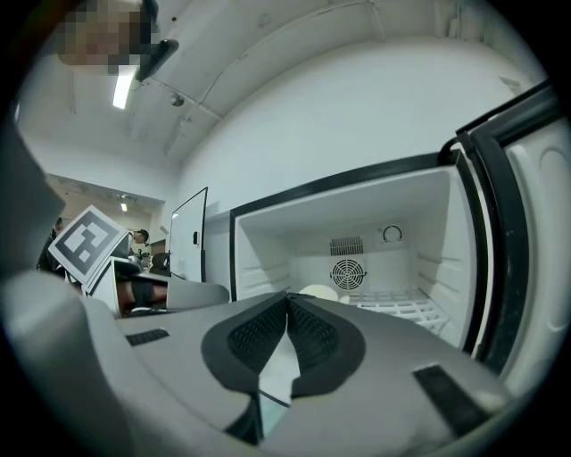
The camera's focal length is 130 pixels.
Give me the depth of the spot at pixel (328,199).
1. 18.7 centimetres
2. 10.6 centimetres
1
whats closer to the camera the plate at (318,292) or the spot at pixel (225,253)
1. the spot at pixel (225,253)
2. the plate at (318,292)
2
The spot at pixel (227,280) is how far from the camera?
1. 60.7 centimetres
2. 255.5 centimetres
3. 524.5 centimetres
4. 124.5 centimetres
4
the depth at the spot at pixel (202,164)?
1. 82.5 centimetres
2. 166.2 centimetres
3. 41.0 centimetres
2
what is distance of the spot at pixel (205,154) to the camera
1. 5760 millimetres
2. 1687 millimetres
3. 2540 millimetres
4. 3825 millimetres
2
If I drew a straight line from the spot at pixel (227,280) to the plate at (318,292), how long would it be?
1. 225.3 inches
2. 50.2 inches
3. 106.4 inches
2
